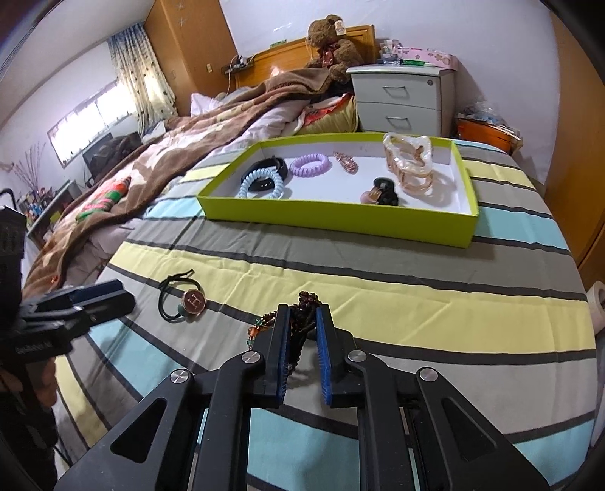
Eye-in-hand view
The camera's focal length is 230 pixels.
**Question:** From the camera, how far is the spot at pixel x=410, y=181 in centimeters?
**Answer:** 19.3 cm

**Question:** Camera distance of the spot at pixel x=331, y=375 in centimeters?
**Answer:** 7.1 cm

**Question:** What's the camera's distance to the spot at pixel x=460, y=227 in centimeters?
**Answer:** 14.1 cm

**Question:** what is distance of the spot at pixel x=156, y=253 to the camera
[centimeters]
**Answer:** 25.0 cm

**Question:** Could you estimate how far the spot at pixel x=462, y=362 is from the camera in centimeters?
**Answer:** 10.1 cm

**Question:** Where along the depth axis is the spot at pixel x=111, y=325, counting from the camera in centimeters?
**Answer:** 18.5 cm

